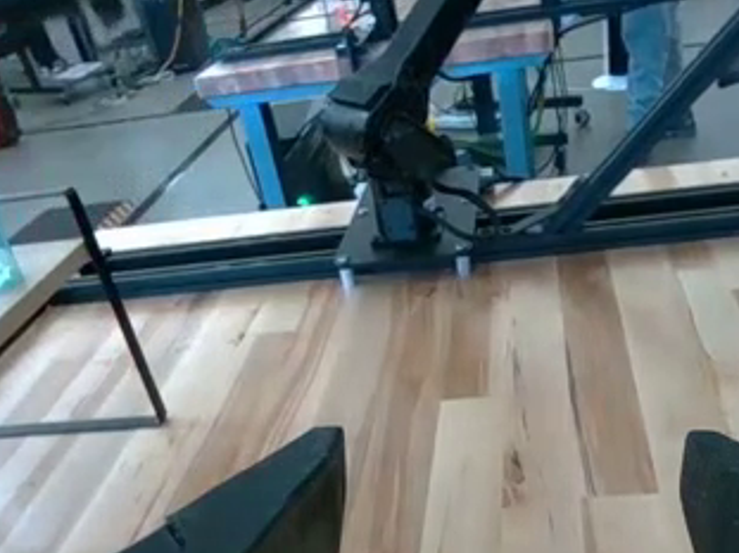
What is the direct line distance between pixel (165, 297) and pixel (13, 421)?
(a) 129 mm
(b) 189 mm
(b) 189 mm
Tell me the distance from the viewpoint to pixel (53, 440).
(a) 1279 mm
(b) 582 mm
(b) 582 mm
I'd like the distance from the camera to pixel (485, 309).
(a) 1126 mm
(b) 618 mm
(b) 618 mm
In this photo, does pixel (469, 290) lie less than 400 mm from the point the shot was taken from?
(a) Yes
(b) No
(b) No
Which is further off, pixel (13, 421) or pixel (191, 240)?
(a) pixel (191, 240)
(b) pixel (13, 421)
(a) pixel (191, 240)
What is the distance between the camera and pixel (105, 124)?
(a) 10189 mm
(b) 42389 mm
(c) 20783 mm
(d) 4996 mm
(d) 4996 mm
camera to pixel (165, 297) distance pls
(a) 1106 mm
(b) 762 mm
(b) 762 mm
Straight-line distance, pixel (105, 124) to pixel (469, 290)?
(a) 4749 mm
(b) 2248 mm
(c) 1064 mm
(a) 4749 mm
